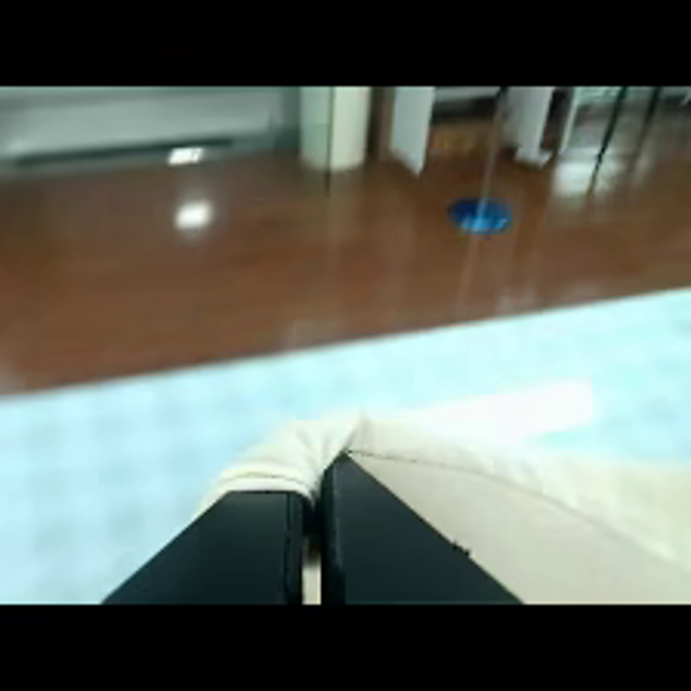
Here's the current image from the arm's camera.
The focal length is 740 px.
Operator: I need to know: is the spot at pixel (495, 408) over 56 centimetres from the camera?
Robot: Yes.
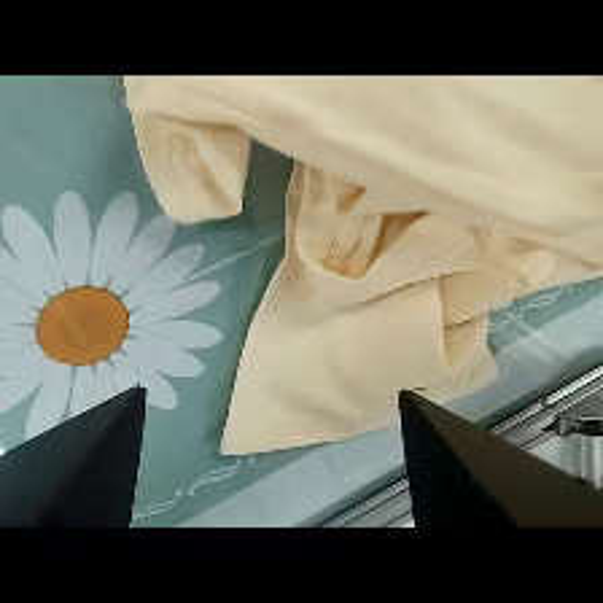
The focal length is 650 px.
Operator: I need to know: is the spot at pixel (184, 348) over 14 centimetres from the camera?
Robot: Yes.
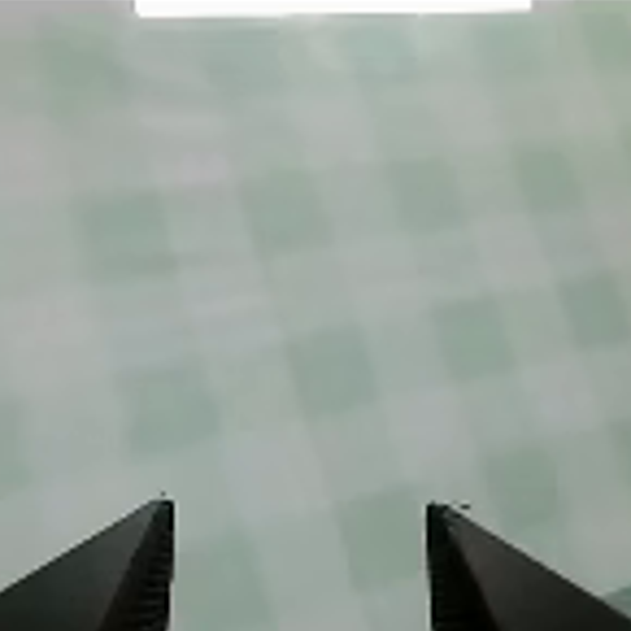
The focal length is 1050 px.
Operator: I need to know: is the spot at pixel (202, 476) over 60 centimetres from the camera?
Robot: No.
